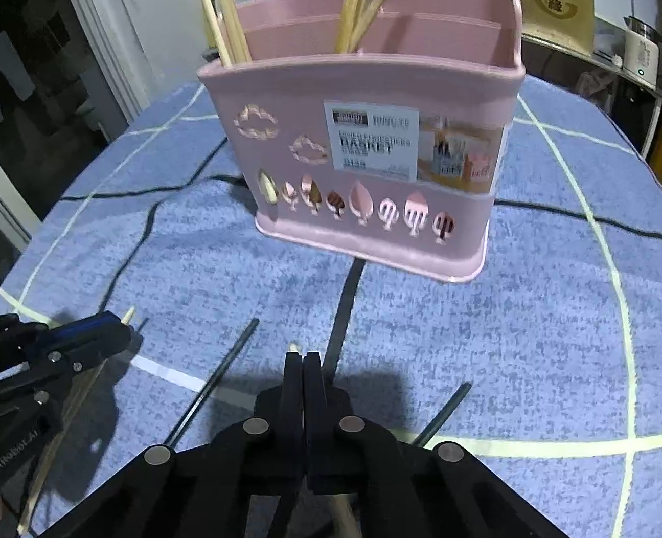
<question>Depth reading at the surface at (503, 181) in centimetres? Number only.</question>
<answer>20.3</answer>
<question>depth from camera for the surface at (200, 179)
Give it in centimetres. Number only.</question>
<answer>25.2</answer>
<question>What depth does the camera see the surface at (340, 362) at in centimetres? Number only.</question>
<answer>13.9</answer>
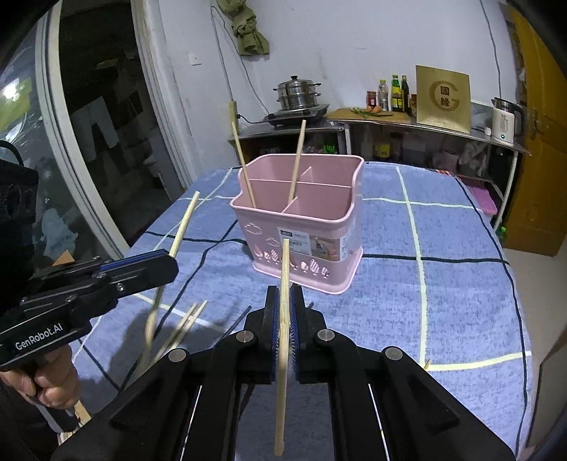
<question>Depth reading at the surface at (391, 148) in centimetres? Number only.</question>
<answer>121.4</answer>
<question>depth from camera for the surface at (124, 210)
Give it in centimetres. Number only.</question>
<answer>258.2</answer>
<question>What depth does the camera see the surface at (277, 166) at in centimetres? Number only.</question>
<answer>29.9</answer>
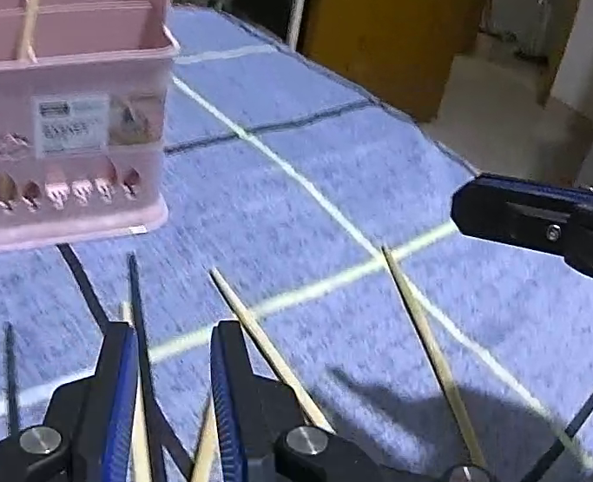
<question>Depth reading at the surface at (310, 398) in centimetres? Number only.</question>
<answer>24.2</answer>
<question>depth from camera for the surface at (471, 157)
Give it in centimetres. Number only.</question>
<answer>212.6</answer>
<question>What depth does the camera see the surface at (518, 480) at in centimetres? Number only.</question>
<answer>22.6</answer>
